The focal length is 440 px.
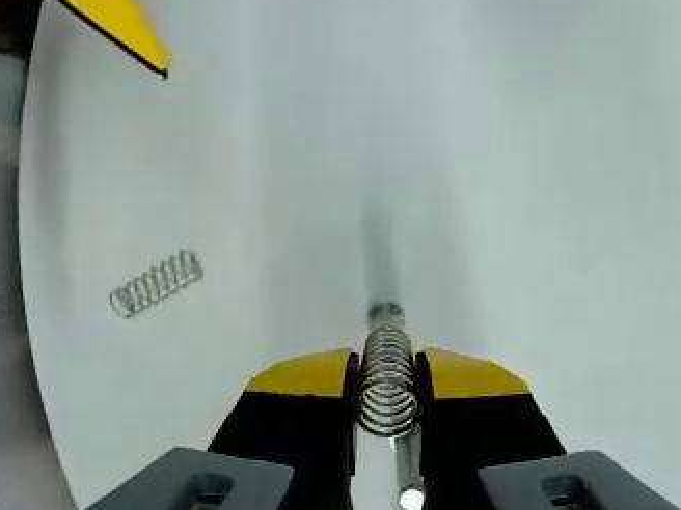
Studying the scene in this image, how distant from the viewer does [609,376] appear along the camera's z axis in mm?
190

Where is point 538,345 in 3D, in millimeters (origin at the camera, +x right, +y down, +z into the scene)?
(93, 47, 193)

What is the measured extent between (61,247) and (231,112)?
0.412ft

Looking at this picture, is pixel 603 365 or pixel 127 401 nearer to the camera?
pixel 603 365

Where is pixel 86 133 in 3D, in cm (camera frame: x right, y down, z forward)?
(-14.4, -6.0, 21.1)

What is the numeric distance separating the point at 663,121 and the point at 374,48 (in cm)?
16.5

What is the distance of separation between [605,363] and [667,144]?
0.12m

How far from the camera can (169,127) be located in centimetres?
20.6

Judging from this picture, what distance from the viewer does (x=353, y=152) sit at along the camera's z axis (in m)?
0.20

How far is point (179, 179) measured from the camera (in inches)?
8.11

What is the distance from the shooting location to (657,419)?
187mm

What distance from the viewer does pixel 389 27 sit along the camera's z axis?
0.20 meters

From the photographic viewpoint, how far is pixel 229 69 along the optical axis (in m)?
0.20

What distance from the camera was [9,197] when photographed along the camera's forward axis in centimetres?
22.2

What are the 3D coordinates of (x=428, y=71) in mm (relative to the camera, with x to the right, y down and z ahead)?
(43, -88, 196)

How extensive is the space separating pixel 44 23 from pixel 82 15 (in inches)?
7.24

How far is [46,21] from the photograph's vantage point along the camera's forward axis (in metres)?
0.21

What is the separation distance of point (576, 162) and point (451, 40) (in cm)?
8.8

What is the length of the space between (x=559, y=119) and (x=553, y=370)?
0.12m
